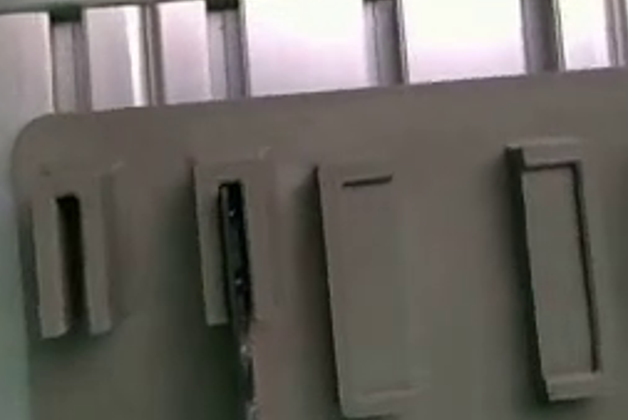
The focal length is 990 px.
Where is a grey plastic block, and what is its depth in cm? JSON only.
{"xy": [557, 190], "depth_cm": 23.1}
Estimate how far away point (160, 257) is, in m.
0.238
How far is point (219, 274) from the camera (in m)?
0.216
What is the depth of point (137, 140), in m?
0.240
